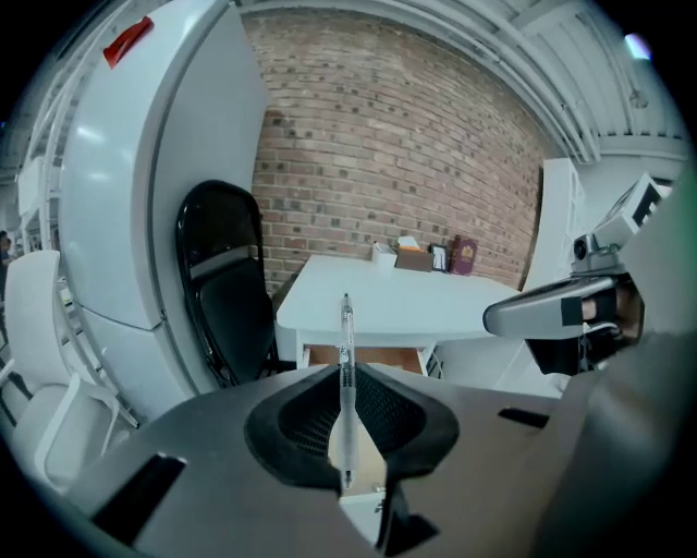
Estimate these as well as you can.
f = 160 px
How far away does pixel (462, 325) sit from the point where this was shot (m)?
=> Somewhere near 0.308 m.
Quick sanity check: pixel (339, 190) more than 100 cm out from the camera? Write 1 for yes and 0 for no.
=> 0
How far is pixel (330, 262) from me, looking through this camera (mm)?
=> Looks like 698 mm.
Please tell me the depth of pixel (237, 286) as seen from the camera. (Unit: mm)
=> 482 mm or so.
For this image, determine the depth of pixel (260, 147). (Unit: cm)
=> The depth is 60.5 cm.
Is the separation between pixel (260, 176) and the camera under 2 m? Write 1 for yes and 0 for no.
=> 1
